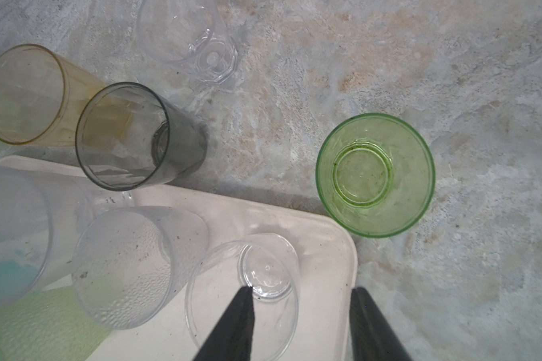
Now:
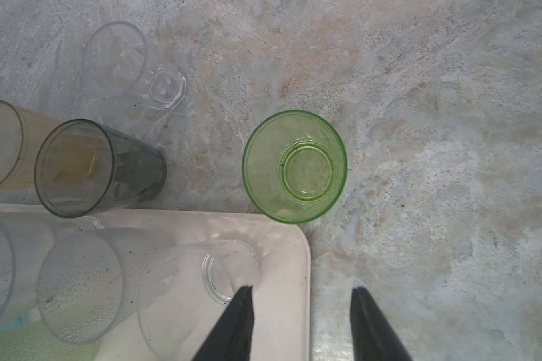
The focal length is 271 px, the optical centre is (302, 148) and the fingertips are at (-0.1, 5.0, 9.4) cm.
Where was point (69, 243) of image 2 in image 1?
[110, 217]
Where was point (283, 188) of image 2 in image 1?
[334, 189]
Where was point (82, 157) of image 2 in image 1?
[121, 122]
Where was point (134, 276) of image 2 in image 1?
[181, 264]
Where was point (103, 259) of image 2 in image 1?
[134, 235]
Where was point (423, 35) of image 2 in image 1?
[504, 50]
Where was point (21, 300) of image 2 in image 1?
[49, 270]
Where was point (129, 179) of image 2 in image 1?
[176, 156]
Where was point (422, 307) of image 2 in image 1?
[464, 331]
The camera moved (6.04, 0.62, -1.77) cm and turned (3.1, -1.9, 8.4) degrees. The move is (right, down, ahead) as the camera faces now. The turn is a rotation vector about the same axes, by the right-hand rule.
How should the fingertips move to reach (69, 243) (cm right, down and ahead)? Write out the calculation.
Match in image 1: (110, 217)
Lens distortion: small
Corrected for the turn = (110, 217) rotated by (-3.1, 1.9, -8.4) degrees = (133, 258)
Shift in x = 133 − 69 = 64 px
Pixels from centre = 133 − 302 = -169 px
Depth = (focal length × move right − pixels from centre × move ahead) ÷ shift = (271 × 6.04 − (-169) × (-1.77)) ÷ 64 = (1636.84 − 299.13) ÷ 64 = 1337.71 ÷ 64 = 20.9 cm
Right of the camera ≈ -17.9 cm
Down from the camera ≈ 6.9 cm
Offset = (right, down, depth) − fingertips = (-17.9, 6.9, 20.9) − (-0.1, 5.0, 9.4) = (-17.8, 1.9, 11.5) cm
Would closing now pinch that exact spot? no
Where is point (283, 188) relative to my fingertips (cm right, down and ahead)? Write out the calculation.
Match in image 1: (334, 189)
Lens distortion: small
Corrected for the turn = (334, 189) rotated by (-3.1, 1.9, -8.4) degrees = (350, 198)
Shift in x = 350 − 283 = 67 px
Pixels from centre = 350 − 302 = 48 px
Depth = (focal length × move right − pixels from centre × move ahead) ÷ shift = (271 × 6.04 − 48 × (-1.77)) ÷ 67 = (1636.84 − (-84.96)) ÷ 67 = 1721.8 ÷ 67 = 25.7 cm
Right of the camera ≈ -1.9 cm
Down from the camera ≈ 3.6 cm
Offset = (right, down, depth) − fingertips = (-1.9, 3.6, 25.7) − (-0.1, 5.0, 9.4) = (-1.8, -1.4, 16.3) cm
Would closing now pinch that exact spot? no
